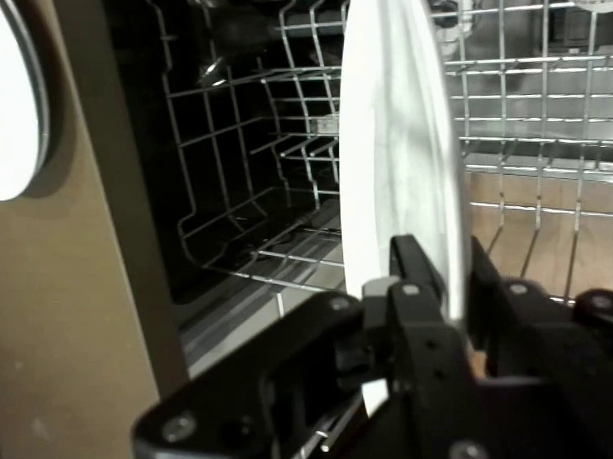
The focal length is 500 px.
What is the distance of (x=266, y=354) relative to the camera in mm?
103

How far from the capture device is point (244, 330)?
1.993 feet

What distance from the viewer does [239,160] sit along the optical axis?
679mm

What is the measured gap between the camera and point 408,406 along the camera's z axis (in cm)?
8.3

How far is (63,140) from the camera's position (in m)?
0.406

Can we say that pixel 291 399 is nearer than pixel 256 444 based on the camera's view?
No

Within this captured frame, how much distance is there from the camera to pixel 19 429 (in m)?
0.700

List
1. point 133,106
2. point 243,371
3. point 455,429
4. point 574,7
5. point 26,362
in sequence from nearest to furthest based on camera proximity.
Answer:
point 455,429 → point 243,371 → point 574,7 → point 133,106 → point 26,362

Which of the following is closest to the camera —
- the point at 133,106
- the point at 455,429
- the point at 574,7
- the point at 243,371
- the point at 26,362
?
the point at 455,429

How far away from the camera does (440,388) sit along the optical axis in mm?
84

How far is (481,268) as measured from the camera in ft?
0.464

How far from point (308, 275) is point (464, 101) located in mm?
263

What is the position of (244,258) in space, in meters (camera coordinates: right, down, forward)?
(-0.072, 0.034, 0.604)

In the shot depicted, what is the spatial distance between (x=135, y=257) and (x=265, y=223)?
0.844 feet

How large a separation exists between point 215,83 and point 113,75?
22.7 centimetres

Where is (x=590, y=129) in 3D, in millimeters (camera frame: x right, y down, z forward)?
(294, -104, 497)

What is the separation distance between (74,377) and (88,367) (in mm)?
38

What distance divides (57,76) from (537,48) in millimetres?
431

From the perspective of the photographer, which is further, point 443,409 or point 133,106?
point 133,106

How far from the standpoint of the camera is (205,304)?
60.5 centimetres

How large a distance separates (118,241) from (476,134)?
394 millimetres

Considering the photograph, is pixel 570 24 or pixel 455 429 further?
pixel 570 24

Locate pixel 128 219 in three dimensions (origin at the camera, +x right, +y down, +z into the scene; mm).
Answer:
(-147, -8, 432)
